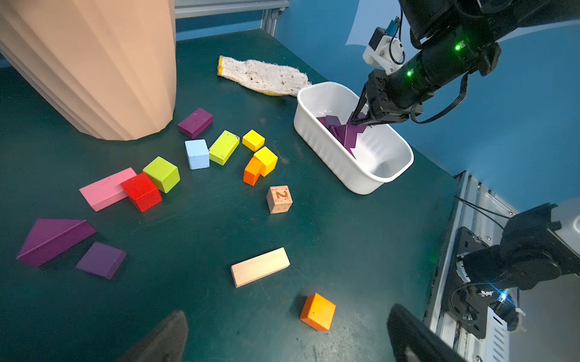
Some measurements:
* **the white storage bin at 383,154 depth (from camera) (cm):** 45.8
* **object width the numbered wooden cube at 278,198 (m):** 0.038
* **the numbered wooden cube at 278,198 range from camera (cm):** 30.2
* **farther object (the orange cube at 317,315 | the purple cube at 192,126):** purple cube
